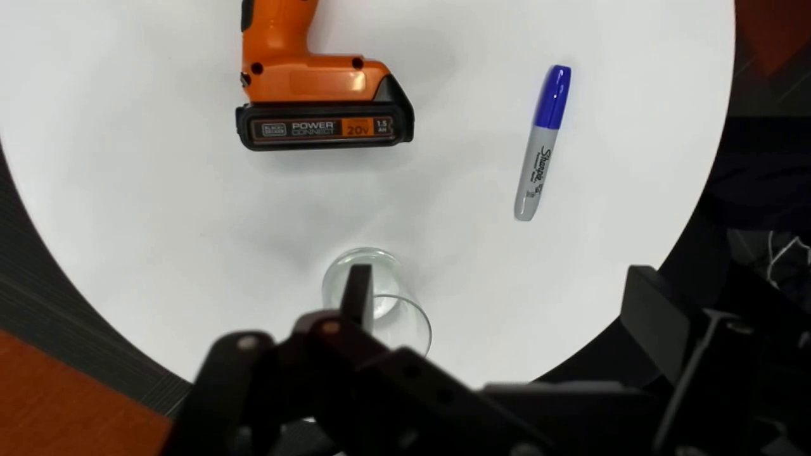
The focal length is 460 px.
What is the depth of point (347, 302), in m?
0.130
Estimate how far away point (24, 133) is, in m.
0.323
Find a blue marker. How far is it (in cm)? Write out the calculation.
Location: (555, 87)
Endpoints: (521, 220), (561, 66)
Size in the image = √((561 - 521)² + (220 - 66)²) = 159 px
Physical size ≈ 13.4 cm
Depth = focal length · physical size / size in the image = 460 · 13.4 / 159 = 38.8 cm
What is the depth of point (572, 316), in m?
0.490
